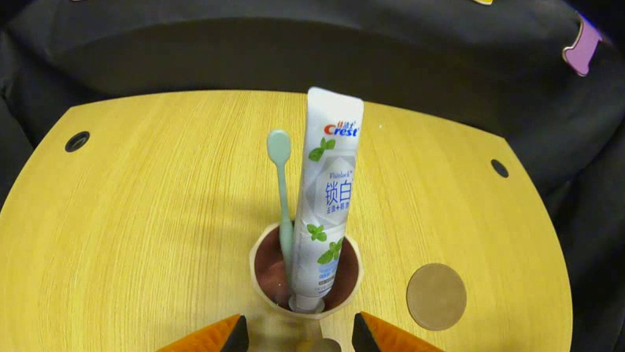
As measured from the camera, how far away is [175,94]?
420mm

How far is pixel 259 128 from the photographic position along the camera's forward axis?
39.7cm

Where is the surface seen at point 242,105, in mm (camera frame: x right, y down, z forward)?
(-123, -147, 429)

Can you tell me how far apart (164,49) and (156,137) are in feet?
0.62

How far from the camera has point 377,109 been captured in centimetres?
49.5

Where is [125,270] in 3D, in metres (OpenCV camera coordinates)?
(-0.221, 0.114, 0.215)

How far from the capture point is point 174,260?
0.786 feet

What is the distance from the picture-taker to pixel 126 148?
329mm

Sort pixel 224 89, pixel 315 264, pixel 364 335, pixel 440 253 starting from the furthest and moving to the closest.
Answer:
pixel 224 89 → pixel 440 253 → pixel 315 264 → pixel 364 335

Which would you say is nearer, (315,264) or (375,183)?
(315,264)

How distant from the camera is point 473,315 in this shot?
25.6 centimetres

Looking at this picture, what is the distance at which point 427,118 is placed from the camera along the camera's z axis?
0.53m

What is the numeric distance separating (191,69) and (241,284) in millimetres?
414

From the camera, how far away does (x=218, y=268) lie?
0.25 m

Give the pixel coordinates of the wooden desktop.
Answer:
[135, 244]

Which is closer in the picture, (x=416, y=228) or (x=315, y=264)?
(x=315, y=264)

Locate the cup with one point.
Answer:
(270, 278)

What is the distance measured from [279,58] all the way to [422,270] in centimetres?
43.7

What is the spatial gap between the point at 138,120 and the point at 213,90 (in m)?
0.15
